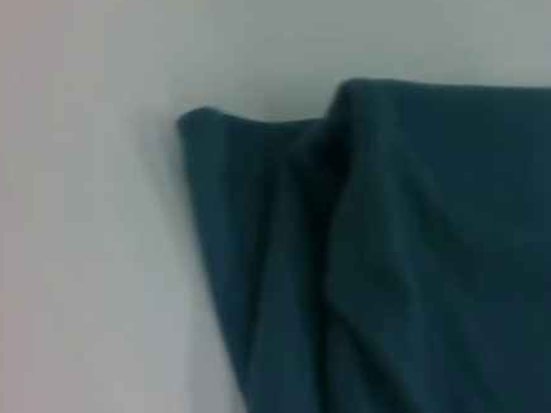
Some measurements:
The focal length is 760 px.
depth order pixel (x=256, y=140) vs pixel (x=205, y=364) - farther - pixel (x=256, y=140)
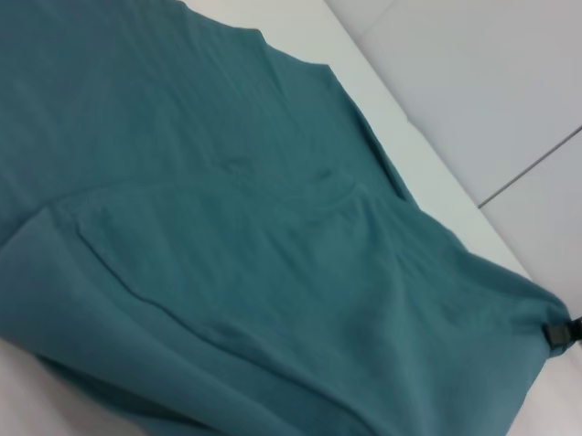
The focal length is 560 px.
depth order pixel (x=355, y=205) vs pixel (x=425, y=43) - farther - pixel (x=425, y=43)
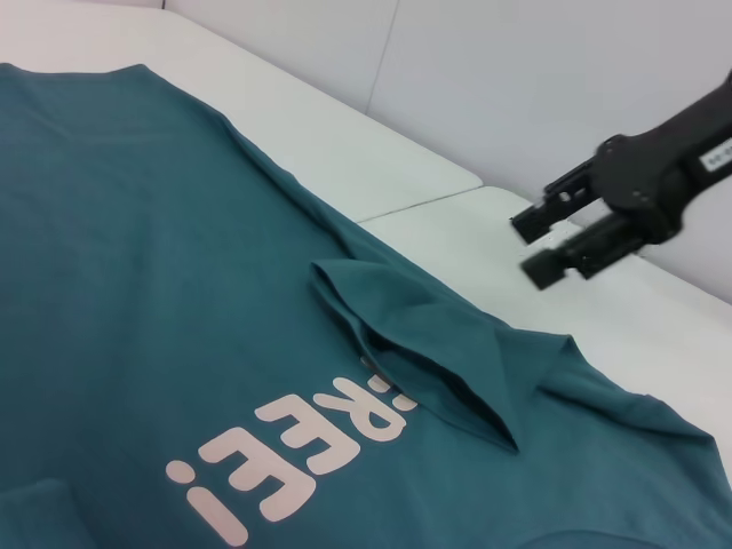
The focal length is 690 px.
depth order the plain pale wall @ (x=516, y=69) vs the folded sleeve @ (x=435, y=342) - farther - the plain pale wall
